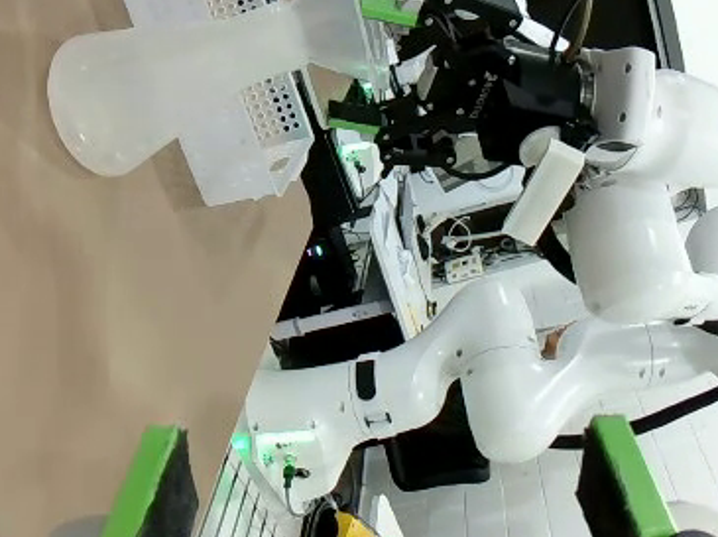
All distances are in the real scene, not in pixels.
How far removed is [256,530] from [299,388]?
0.633 feet

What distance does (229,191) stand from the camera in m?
0.643

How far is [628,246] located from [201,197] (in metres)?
0.381

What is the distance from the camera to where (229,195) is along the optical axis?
64.4 centimetres

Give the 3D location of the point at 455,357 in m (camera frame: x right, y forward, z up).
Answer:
(0.122, 0.896, -0.113)

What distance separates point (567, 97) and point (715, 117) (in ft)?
0.496

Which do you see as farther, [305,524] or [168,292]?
[305,524]

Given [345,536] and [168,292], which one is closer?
[168,292]

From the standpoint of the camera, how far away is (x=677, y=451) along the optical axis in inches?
113.85

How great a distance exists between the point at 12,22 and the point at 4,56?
0.099 ft

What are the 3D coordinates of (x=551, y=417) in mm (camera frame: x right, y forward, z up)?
(232, 831, -183)

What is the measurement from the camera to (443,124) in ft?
1.615

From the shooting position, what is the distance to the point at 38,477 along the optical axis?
0.341 m

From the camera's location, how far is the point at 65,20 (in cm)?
47.2

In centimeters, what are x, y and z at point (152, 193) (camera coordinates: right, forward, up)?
(-16.7, 55.7, 5.9)

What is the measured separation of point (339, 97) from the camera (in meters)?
2.026

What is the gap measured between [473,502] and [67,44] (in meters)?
3.107

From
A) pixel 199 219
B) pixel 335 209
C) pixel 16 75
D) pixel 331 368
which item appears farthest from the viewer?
pixel 335 209

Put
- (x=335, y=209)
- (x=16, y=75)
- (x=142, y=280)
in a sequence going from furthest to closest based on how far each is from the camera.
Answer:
1. (x=335, y=209)
2. (x=142, y=280)
3. (x=16, y=75)

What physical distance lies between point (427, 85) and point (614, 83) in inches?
5.02

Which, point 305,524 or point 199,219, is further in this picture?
point 305,524

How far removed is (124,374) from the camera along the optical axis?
45.4 cm

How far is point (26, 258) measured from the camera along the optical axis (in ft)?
1.246
